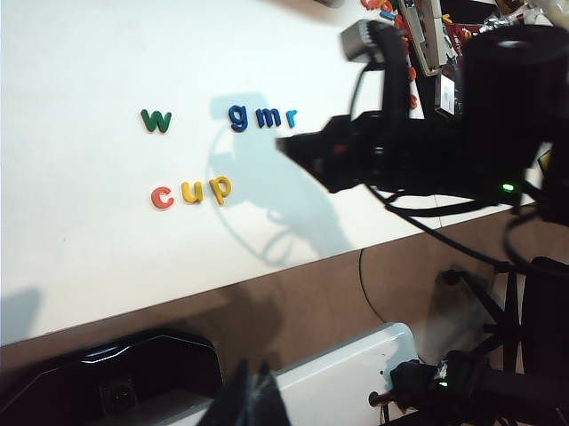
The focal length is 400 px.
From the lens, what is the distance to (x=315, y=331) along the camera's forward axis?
1457 mm

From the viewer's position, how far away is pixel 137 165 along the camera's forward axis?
0.438 meters

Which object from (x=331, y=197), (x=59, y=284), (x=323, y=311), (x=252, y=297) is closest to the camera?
(x=59, y=284)

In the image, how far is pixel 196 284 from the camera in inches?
17.79

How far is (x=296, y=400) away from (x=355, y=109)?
42.5 cm

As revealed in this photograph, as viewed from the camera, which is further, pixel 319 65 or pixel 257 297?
pixel 257 297

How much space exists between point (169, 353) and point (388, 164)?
94.5 centimetres

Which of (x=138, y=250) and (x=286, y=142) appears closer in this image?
(x=286, y=142)

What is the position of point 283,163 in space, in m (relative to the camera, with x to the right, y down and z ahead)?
(-0.012, -0.068, 0.542)

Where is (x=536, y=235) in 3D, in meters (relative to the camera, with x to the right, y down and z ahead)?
(1.423, 0.125, 2.363)

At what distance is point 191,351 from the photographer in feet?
3.599

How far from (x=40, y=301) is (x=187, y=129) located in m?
0.234

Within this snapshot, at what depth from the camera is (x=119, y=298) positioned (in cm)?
40.7

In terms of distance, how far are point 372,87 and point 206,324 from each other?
894 mm

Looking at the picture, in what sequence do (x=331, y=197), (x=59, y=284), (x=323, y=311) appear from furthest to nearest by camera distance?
(x=323, y=311)
(x=331, y=197)
(x=59, y=284)

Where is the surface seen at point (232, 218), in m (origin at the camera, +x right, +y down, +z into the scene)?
(-0.072, 0.006, 0.488)

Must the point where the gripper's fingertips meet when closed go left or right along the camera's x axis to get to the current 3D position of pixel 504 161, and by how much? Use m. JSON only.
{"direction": "right", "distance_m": 0.144}

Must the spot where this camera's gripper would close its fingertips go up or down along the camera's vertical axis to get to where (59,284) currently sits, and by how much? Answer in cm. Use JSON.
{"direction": "down", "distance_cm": 2.8}

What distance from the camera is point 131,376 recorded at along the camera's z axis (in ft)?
3.285

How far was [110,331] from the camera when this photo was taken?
1.097 meters

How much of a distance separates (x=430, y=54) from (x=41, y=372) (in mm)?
1053

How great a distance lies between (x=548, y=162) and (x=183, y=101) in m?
0.380

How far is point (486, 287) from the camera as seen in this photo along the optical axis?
2047 mm

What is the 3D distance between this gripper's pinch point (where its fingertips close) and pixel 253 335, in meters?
1.289

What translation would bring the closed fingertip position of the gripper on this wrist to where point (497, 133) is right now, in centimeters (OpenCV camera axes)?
(13.5, -8.7, 15.4)

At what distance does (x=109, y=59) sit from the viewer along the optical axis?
0.439 meters

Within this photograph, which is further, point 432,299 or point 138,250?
point 432,299
